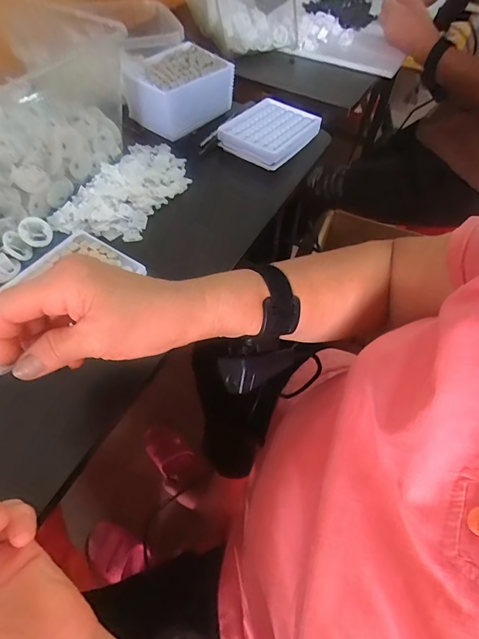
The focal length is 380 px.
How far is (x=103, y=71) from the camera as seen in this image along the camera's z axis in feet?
1.484

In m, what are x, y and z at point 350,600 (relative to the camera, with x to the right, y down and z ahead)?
(0.058, 0.147, 0.196)

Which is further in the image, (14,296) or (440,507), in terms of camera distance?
(14,296)

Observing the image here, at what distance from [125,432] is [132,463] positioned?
0.084 m

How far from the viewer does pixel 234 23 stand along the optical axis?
0.639 m

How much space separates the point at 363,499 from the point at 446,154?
2.526 feet

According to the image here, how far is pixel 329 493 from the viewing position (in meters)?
0.241

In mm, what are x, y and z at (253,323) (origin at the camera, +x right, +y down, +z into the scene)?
(11, 3, 288)

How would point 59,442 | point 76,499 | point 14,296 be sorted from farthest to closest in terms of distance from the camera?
point 76,499, point 59,442, point 14,296

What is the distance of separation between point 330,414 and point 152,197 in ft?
1.078

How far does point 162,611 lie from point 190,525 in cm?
29.8

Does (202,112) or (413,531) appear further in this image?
(202,112)

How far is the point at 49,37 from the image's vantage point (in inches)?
17.99

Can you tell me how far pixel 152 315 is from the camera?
9.15 inches

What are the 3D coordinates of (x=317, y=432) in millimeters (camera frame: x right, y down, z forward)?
(63, 92, 305)

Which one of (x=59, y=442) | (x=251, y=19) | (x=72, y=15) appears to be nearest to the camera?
(x=59, y=442)

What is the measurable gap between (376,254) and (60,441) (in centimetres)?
33.3

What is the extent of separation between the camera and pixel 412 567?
18.2 centimetres

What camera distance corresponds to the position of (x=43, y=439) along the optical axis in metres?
0.334

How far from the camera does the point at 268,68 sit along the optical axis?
72.4cm

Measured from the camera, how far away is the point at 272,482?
0.354 m

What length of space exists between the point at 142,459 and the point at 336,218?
787 mm

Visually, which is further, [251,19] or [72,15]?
[251,19]
